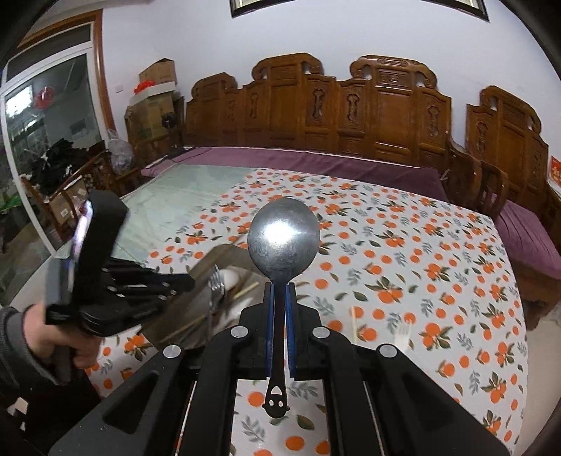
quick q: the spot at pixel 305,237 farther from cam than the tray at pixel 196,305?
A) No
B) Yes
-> A)
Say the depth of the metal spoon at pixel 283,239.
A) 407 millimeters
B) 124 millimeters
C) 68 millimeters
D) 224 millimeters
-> B)
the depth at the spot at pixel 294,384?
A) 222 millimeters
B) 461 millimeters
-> A)
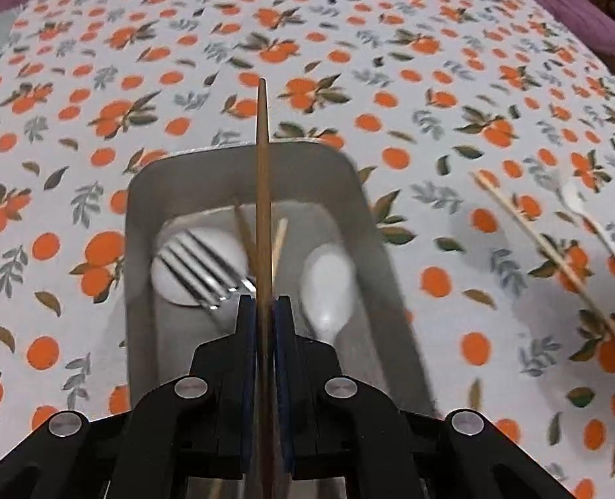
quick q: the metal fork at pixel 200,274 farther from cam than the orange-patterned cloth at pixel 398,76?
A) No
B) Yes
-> A)
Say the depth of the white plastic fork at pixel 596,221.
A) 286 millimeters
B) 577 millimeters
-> A)
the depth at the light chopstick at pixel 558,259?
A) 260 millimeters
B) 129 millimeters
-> A)
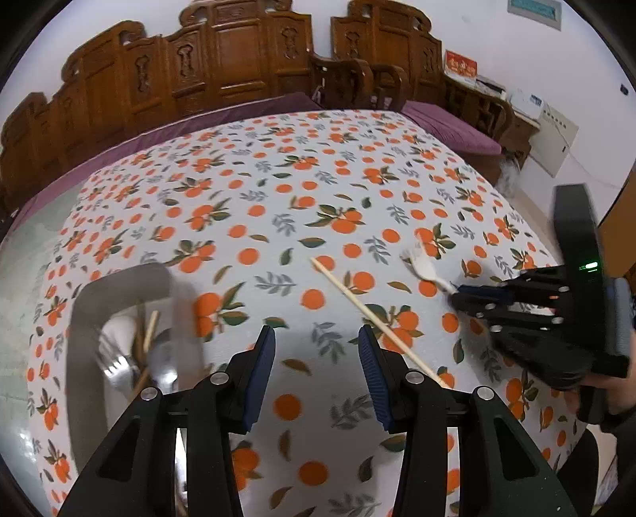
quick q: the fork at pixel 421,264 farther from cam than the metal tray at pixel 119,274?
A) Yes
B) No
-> A)
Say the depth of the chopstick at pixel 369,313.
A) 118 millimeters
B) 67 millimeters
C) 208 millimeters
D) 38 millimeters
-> C)
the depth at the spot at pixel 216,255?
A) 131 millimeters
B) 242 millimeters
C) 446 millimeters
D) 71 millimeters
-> B)
